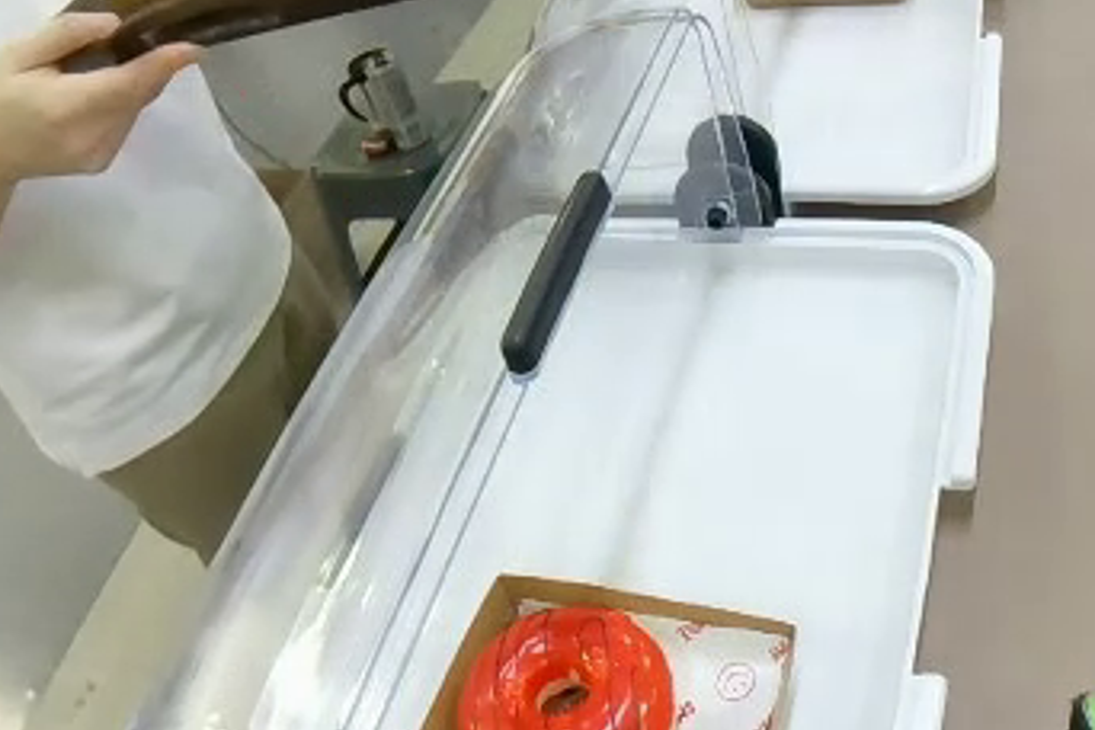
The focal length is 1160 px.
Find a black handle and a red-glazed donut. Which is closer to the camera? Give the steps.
Black handle: at (568, 244), depth ≈ 40.5 cm
Red-glazed donut: at (568, 715), depth ≈ 46.8 cm
Compare the depths: 40.5 < 46.8
Closer: black handle
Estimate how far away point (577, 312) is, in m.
0.671
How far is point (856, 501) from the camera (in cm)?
54.6
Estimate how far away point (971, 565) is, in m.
0.514
